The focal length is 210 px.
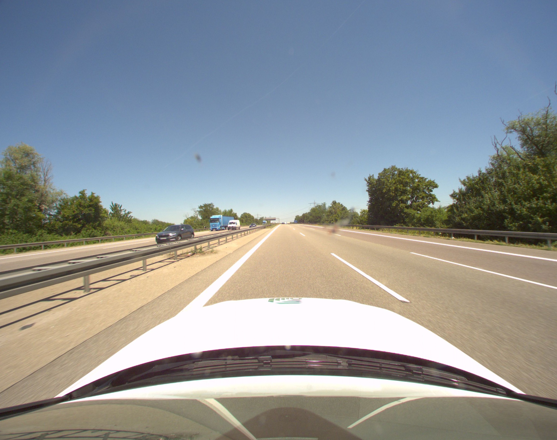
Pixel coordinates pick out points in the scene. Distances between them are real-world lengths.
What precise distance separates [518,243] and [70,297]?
2024 cm

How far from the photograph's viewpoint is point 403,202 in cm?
3215

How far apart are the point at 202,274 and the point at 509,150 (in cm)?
3054

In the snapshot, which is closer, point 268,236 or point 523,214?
point 523,214

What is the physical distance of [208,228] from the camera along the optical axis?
2463 inches

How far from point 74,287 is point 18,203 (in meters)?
25.1

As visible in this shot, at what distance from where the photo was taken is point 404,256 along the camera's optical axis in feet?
28.8

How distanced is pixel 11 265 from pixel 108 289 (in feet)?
34.2

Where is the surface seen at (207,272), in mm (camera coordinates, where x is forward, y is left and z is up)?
(6364, 2279, -1612)

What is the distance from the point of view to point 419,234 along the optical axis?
1951 centimetres

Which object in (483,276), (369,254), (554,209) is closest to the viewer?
(483,276)

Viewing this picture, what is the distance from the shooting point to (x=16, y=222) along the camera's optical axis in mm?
21072

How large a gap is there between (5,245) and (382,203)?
1781 inches

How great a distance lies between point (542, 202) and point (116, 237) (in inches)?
1626

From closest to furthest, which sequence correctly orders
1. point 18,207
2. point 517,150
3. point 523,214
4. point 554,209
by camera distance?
1. point 554,209
2. point 523,214
3. point 517,150
4. point 18,207

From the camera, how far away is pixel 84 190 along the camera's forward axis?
28067 millimetres

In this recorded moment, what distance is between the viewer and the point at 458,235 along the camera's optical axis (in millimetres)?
18403

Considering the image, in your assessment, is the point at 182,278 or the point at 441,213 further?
the point at 441,213

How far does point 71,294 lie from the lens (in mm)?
4700

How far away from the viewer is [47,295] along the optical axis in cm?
471

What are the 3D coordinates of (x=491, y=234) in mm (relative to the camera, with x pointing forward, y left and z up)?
(13405, -13438, -977)

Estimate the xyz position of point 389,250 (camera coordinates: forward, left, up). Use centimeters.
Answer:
(1055, -543, -157)

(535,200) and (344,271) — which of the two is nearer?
(344,271)
